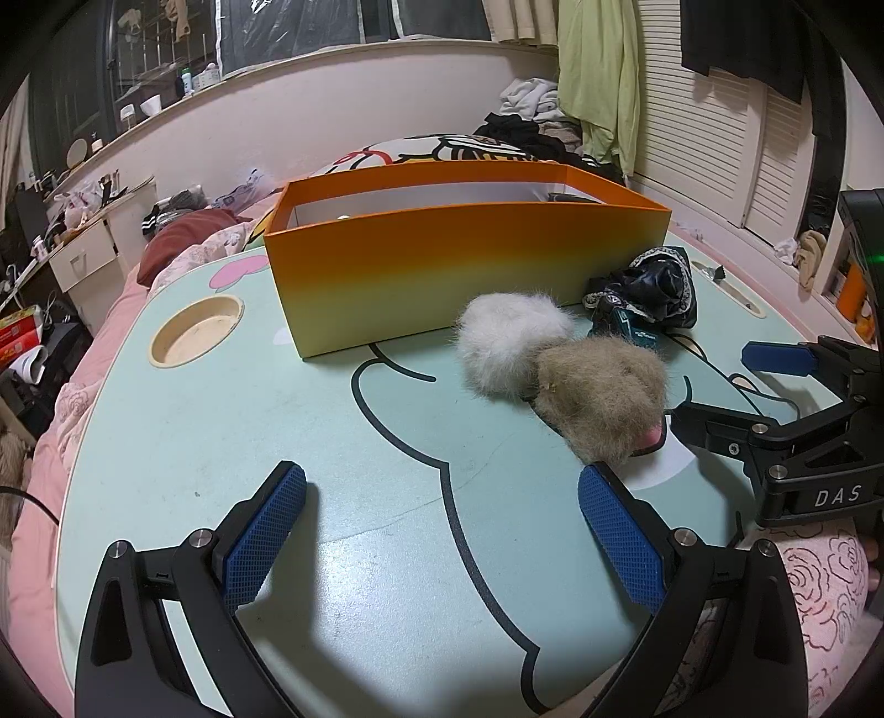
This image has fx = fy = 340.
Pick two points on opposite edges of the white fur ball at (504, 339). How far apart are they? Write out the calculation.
True size ≈ 5.4 cm
Opposite edges: (467, 384), (542, 294)
Size in the image = √((542 - 467)² + (384 - 294)²) = 117 px
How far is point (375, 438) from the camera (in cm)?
13.1
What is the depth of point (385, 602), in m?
0.086
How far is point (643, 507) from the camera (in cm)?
7.6
